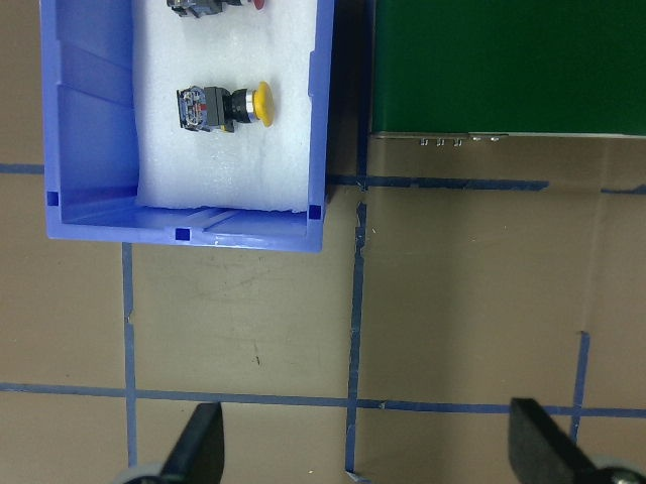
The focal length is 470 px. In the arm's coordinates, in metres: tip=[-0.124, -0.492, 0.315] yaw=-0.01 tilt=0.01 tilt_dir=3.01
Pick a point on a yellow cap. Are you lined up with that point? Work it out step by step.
Yellow cap: at (263, 100)
Going straight down, the gripper lands at: (344, 264)
Gap right in the image ≈ -0.068 m
Gap up in the image ≈ 0.154 m
Image right, in the arm's axes = (cos(yaw), sin(yaw)) = (cos(-0.01), sin(-0.01)) = (1.000, -0.010)
Image up, in the arm's axes = (-sin(yaw), cos(yaw)) = (0.010, 1.000)
Move = gap right * image right + gap up * image up = -0.068 * (1.000, -0.010) + 0.154 * (0.010, 1.000) = (-0.066, 0.155) m
New position = tip + move = (-0.124, -0.492) + (-0.066, 0.155) = (-0.190, -0.337) m
Length of the move = sqrt((-0.066)^2 + 0.155^2) = 0.168 m
Lined up (within 0.02 m)? 0.168 >= 0.02, so no
